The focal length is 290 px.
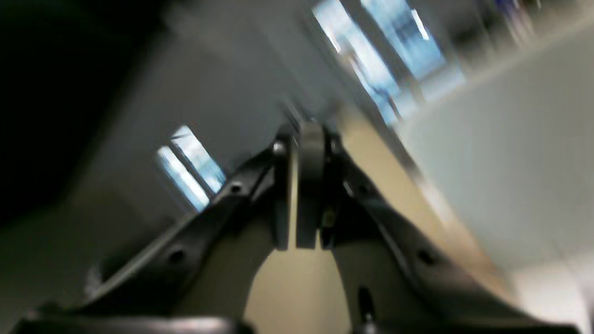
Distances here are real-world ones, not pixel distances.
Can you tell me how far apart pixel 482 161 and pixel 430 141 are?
0.086m

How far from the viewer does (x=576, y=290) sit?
45.5 centimetres

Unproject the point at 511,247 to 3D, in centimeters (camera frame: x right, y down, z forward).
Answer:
(37.8, 14.2, 49.9)

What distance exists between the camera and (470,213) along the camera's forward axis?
491mm

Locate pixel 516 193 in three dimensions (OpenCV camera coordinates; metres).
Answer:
(0.349, 0.042, 0.446)

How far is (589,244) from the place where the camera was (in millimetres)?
433

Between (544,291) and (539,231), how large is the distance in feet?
0.408

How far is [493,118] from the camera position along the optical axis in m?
0.405

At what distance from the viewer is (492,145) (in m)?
0.425

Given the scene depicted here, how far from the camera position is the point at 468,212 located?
49.0cm

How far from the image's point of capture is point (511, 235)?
0.485 m

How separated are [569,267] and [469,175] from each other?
0.781 ft

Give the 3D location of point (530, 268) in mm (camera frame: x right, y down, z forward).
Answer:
(420, 182, 505)

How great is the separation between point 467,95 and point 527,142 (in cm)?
11.0

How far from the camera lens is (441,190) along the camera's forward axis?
0.486 meters

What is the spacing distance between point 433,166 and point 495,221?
150 mm

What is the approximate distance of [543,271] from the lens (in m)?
0.496
